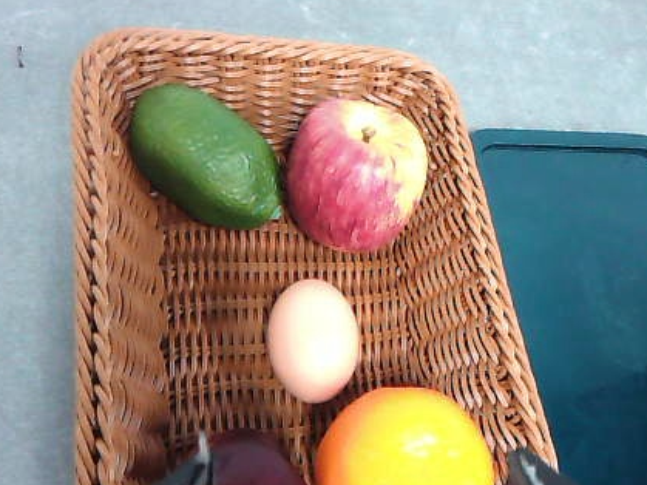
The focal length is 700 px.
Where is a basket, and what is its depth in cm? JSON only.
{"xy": [175, 292], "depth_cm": 35.4}
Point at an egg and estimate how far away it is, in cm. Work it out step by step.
Location: (312, 328)
Opposite edges: (313, 280), (313, 402)
Size in pixels = 402 - 280 = 122 px
True size: about 5.9 cm
Depth = focal length * true size / size in pixels = 700 * 5.9 / 122 = 33.9 cm
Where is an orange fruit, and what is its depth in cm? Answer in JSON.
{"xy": [402, 462], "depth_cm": 28.6}
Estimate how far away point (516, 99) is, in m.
0.49
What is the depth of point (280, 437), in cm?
34.0
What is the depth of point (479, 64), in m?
0.50
